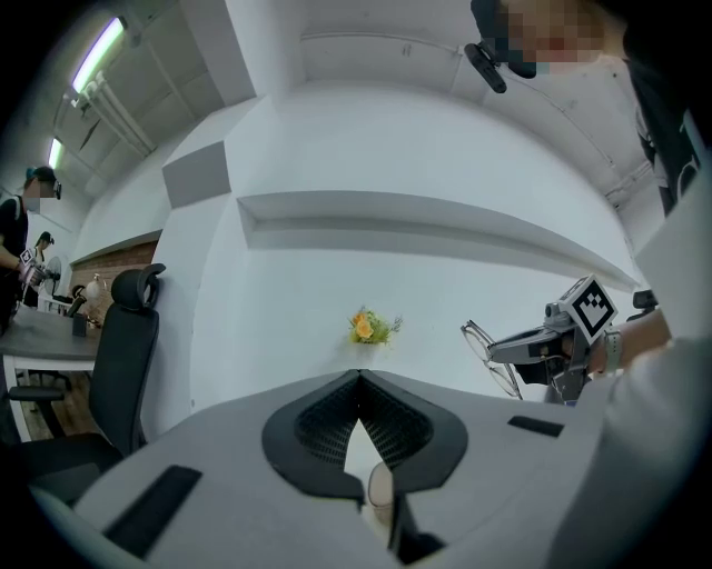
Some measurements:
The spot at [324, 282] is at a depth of 622 mm.
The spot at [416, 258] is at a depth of 649 mm.
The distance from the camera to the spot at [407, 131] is 647 mm.
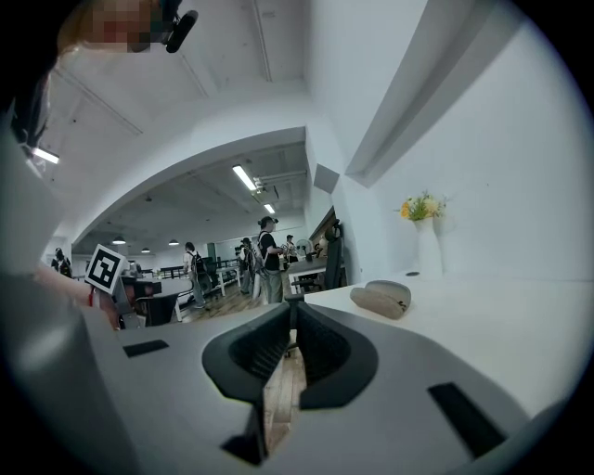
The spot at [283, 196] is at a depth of 4657 mm.
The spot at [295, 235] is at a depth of 4799 mm.
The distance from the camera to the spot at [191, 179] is 3008 mm.
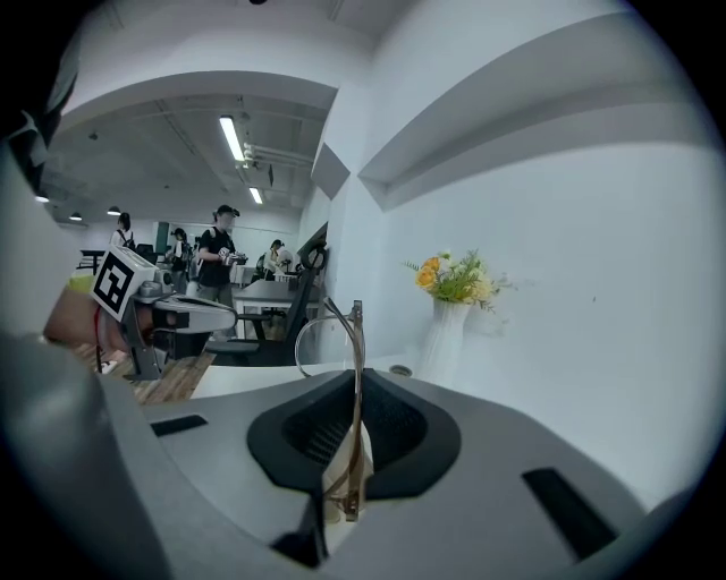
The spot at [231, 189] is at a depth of 3685 mm.
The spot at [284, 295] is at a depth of 1391 mm.
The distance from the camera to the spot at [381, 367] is 478 mm.
